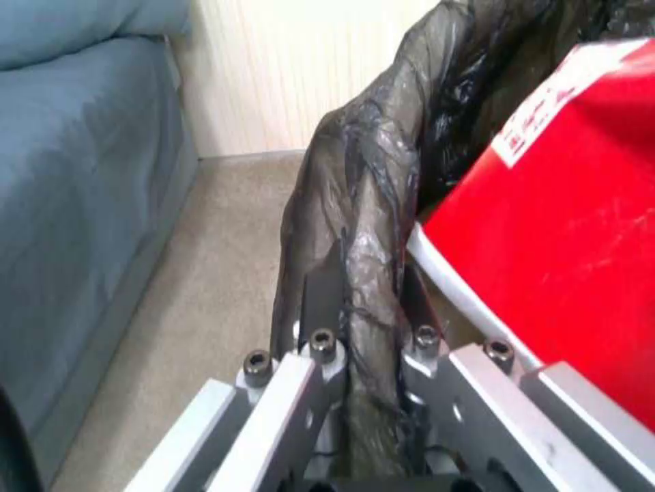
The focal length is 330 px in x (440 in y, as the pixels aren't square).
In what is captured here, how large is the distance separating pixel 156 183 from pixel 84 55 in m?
0.199

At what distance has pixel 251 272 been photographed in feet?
2.267

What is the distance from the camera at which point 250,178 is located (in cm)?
86.4

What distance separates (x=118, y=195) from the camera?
0.552m

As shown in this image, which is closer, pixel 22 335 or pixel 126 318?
pixel 22 335

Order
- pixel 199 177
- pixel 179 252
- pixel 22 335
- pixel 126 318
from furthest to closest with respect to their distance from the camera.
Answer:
1. pixel 199 177
2. pixel 179 252
3. pixel 126 318
4. pixel 22 335

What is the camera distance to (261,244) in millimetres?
729

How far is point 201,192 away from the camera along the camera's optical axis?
84.9cm

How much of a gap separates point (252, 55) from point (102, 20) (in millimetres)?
286

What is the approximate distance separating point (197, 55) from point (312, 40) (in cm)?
26.2

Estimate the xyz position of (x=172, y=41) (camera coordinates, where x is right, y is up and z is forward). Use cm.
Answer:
(-33.8, 34.8, 73.9)

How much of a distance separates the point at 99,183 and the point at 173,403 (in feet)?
0.934

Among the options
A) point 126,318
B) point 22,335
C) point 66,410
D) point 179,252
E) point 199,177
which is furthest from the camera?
point 199,177

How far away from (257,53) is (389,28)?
11.56 inches

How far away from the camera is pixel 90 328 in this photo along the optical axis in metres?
0.494

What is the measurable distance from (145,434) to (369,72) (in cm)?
69.6

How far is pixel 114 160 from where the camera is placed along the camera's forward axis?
0.546 metres

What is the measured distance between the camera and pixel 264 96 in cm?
81.5

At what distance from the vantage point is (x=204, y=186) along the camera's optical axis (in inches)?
33.95

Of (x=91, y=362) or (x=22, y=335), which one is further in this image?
(x=91, y=362)

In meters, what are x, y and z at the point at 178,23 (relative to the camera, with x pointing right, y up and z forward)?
(-0.295, 0.343, 0.671)

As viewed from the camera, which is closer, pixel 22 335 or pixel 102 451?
pixel 22 335

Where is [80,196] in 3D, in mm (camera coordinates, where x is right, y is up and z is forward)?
(-353, 59, 480)
